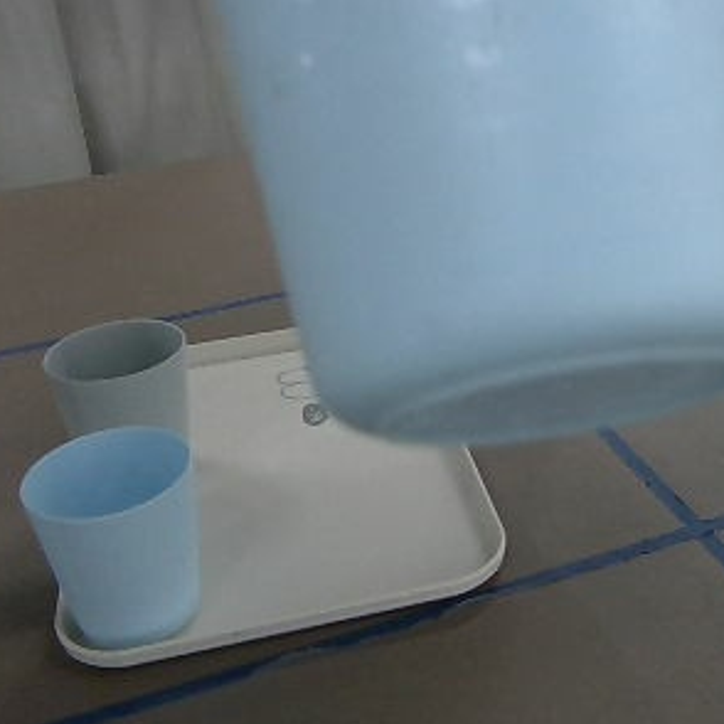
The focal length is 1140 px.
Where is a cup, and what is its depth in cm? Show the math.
Location: (124, 550)
Edge pixels: (92, 435), (160, 638)
Apparent span = √((160 − 92)² + (638 − 435)²) = 214 px
Actual span ≈ 10.1 cm
Depth = focal length × actual span ÷ apparent span = 1140 × 10.1 ÷ 214 = 53.8 cm
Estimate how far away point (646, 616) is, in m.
0.538
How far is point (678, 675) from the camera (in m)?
0.502
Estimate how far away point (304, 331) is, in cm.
19.0
